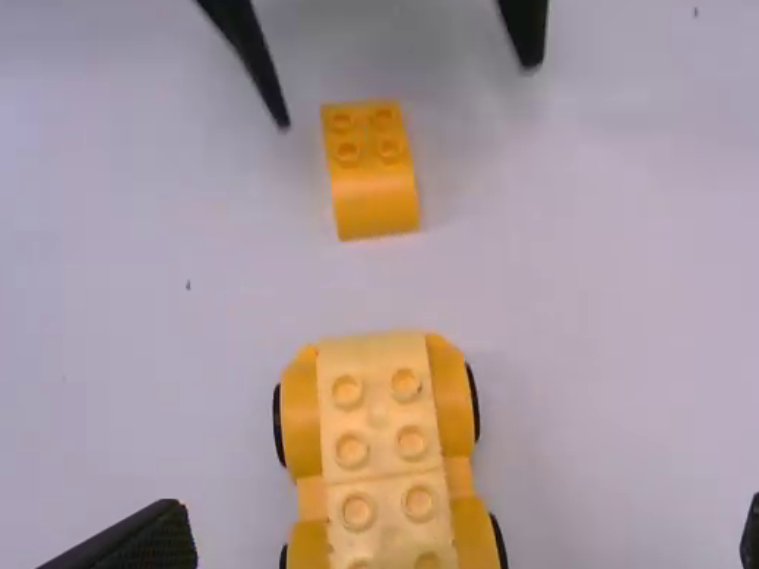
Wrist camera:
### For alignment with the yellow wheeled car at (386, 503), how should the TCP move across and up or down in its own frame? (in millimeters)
20 millimeters left and 35 millimeters down

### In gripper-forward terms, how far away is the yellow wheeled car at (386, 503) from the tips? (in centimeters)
4.1 centimeters

